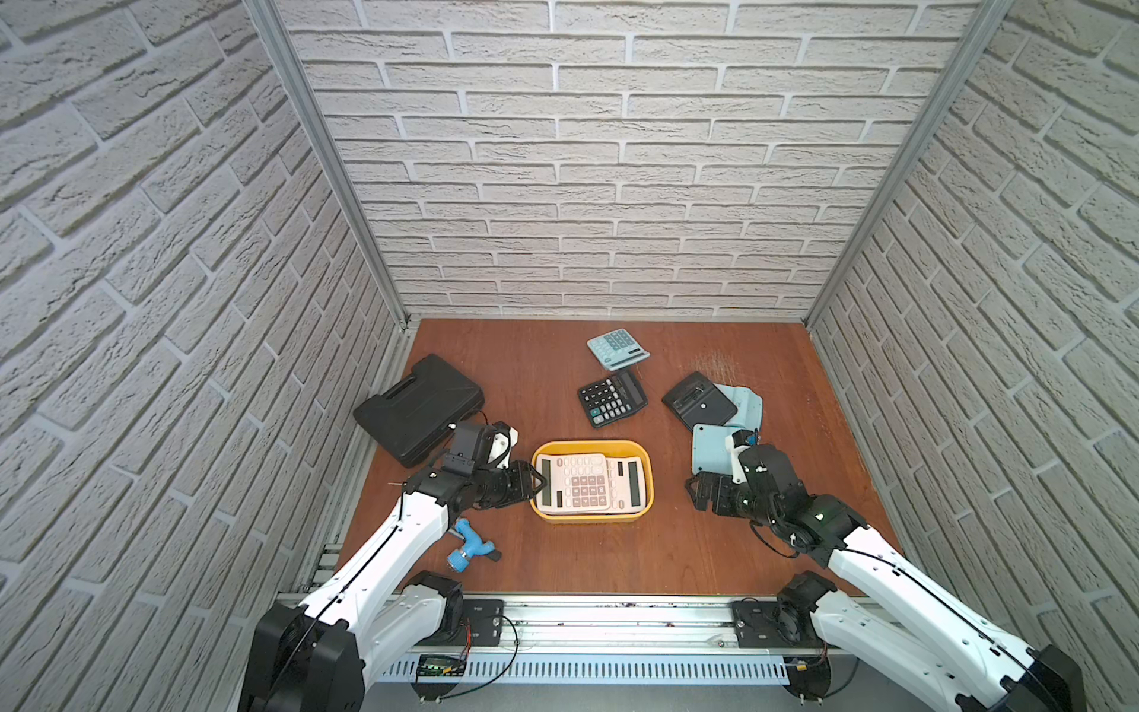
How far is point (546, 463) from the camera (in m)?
0.89
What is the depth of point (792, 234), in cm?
106.0
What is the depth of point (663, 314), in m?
1.26
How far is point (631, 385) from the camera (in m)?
1.05
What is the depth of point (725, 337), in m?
1.19
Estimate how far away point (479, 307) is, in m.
1.24
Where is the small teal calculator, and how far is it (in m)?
(617, 349), 1.137 m
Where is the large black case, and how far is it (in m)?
(402, 415), 0.965 m
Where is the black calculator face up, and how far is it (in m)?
(611, 398), 1.036 m
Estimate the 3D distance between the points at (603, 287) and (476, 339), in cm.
38.0
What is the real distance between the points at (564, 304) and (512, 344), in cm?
19.4
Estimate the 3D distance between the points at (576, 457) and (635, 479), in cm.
13.1
